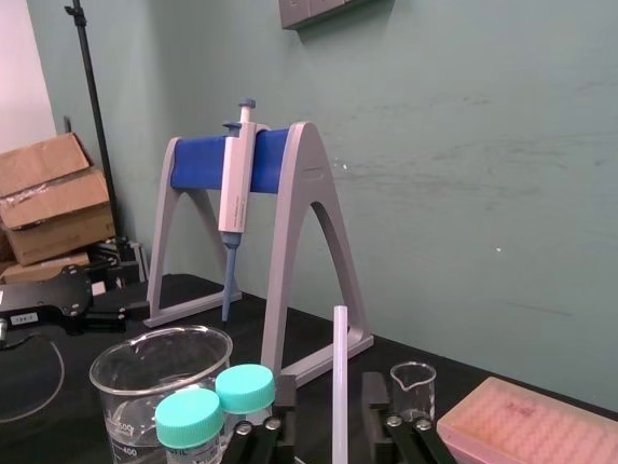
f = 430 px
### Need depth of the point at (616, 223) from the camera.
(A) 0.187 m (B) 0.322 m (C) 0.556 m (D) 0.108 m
(C)

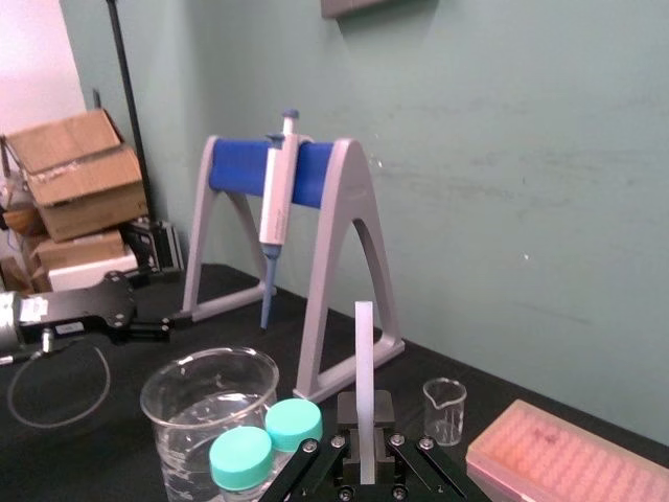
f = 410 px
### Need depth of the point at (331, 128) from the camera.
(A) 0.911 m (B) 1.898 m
(A)

